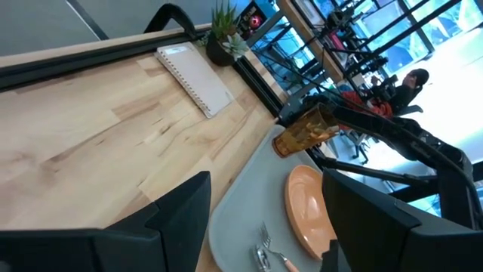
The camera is 341 millimeters above the work surface.
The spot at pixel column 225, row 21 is 95 millimeters above the work surface.
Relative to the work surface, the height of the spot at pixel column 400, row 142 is 274 millimeters.
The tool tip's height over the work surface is 276 millimeters.
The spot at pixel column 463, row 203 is 312 millimeters above the work surface.
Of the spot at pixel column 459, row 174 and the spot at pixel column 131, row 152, the spot at pixel column 131, row 152 is lower.
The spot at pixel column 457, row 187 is 315 millimeters above the work surface.
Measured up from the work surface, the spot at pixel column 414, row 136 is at 300 millimeters.
